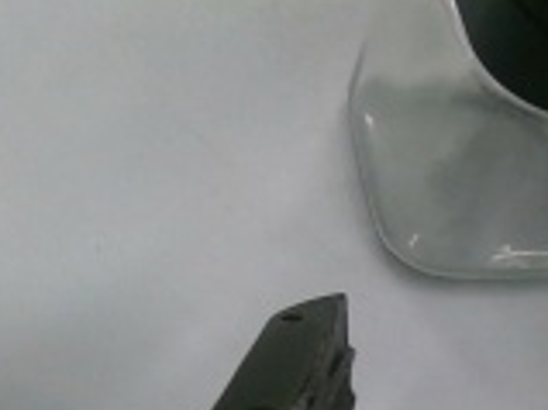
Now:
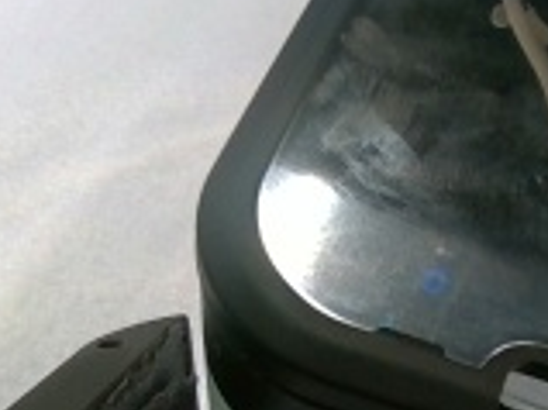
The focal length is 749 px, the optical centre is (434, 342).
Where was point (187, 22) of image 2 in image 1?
out of view
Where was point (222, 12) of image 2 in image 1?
out of view
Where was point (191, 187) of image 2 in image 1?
out of view
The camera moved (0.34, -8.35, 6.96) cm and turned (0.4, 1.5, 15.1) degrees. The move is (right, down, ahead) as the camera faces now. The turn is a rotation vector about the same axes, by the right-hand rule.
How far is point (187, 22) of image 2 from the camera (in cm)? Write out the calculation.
Match in image 1: out of view, so can't triangulate
Depth ≈ 20.4 cm
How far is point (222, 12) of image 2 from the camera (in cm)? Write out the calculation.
Match in image 1: out of view, so can't triangulate
Depth ≈ 20.9 cm
